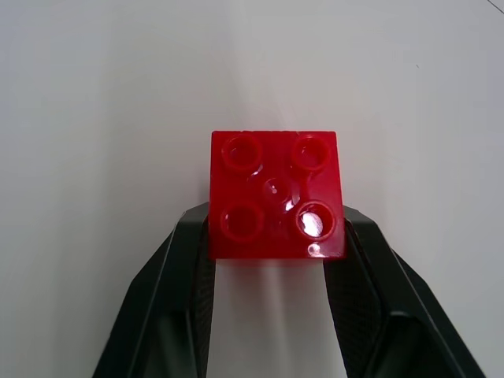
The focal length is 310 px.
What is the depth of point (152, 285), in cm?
6.1
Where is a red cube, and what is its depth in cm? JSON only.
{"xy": [276, 194], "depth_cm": 7.5}
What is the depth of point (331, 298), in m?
0.086
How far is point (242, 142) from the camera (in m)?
0.078
